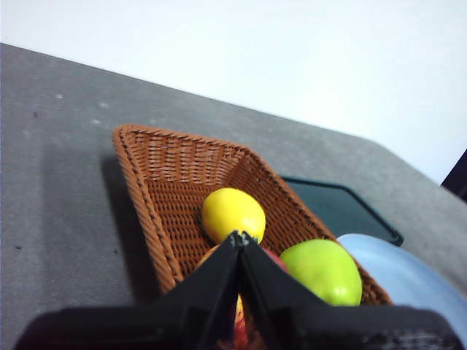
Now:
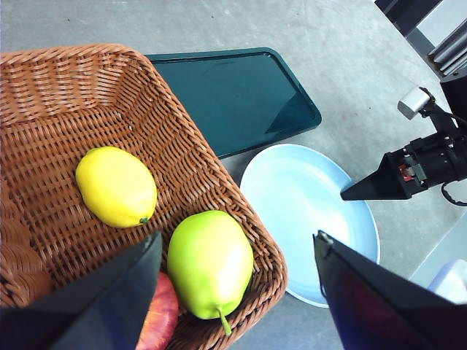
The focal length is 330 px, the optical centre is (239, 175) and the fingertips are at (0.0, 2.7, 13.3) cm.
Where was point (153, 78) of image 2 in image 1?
[261, 163]
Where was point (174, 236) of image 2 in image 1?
[284, 252]
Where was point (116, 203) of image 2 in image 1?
[235, 220]
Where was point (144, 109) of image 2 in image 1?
[251, 187]
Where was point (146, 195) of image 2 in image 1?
[259, 220]
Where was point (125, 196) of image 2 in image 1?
[242, 216]
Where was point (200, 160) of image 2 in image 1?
[299, 217]
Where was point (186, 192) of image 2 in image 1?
[285, 247]
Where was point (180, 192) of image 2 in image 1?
[280, 247]
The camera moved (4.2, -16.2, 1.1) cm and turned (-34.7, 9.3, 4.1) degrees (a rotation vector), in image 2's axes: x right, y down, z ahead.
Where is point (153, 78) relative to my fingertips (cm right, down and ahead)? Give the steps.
In image 1: (261, 163)
Lens distortion: small
Corrected for the turn = (261, 163) rotated by (34.7, -9.3, -4.1) degrees = (194, -72)
Shift in y = -72 - 78 = -150 px
Pixels from centre = -72 - 175 = -247 px
Depth = (focal length * move down - pixels from centre * move ahead) / shift = (330 * (-16.2) - (-247) * 1.1) / (-150) = (-5346 - (-271.7)) / (-150) = -5074.3 / (-150) = 33.8 cm
Right of the camera = (x - centre x) * depth / focal length = (153 - 239) * 33.8 / 330 = -8.8 cm
Down from the camera = (y - centre y) * depth / focal length = (78 - 175) * 33.8 / 330 = -9.9 cm
From the fingertips = (right, down, depth) - fingertips = (-8.8, -9.9, 33.8) - (0.0, 2.7, 13.3) = (-8.8, -12.6, 20.5) cm
Between the fingers? no
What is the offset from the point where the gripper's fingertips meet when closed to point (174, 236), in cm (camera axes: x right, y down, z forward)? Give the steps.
In image 1: (284, 252)
Lens distortion: small
Corrected for the turn = (284, 252) rotated by (34.7, -9.3, -4.1) degrees = (227, 43)
Shift in y = 43 - 236 = -193 px
Pixels from centre = 43 - 175 = -132 px
Depth = (focal length * move down - pixels from centre * move ahead) / shift = (330 * (-16.2) - (-132) * 1.1) / (-193) = (-5346 - (-145.2)) / (-193) = -5200.8 / (-193) = 26.9 cm
Right of the camera = (x - centre x) * depth / focal length = (174 - 239) * 26.9 / 330 = -5.3 cm
Down from the camera = (y - centre y) * depth / focal length = (236 - 175) * 26.9 / 330 = 5.0 cm
From the fingertips = (right, down, depth) - fingertips = (-5.3, 5.0, 26.9) - (0.0, 2.7, 13.3) = (-5.3, 2.3, 13.6) cm
Between the fingers? no
